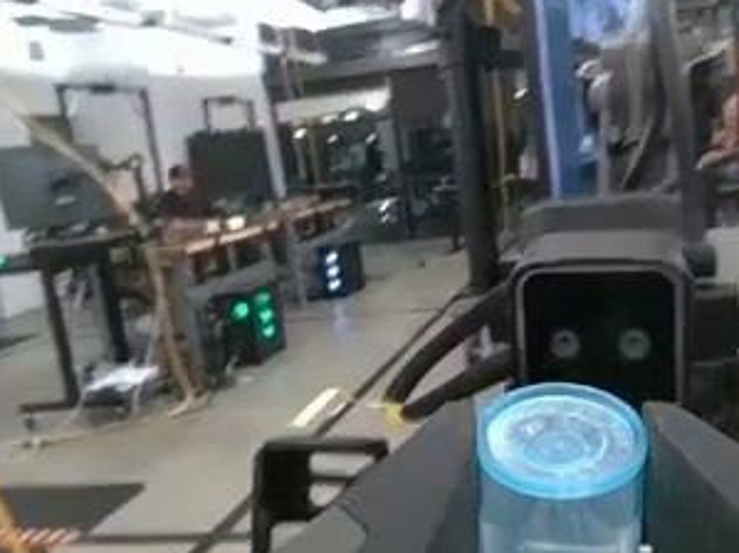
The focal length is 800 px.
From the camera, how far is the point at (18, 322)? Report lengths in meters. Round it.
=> Approx. 5.90 m
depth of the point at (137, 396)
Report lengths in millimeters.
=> Approx. 4452 mm
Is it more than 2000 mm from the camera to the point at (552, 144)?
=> Nope
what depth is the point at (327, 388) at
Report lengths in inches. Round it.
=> Approx. 170 in
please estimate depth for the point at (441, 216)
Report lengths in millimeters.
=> Approx. 5994 mm
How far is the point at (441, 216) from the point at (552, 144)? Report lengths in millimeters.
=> Approx. 5029 mm
